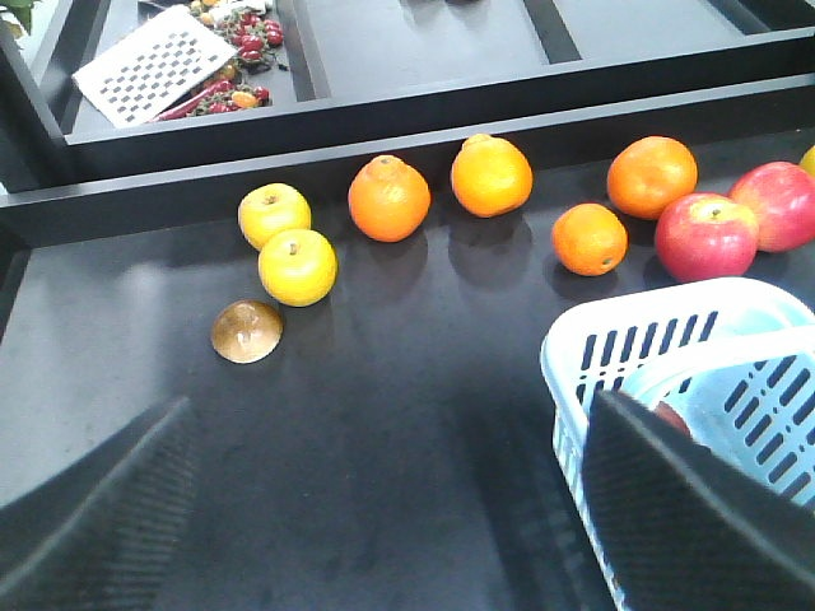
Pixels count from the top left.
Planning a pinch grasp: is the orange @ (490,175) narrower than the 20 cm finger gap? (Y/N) Y.
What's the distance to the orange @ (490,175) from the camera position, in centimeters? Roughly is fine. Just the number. 69
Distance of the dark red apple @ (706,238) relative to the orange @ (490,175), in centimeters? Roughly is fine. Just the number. 22
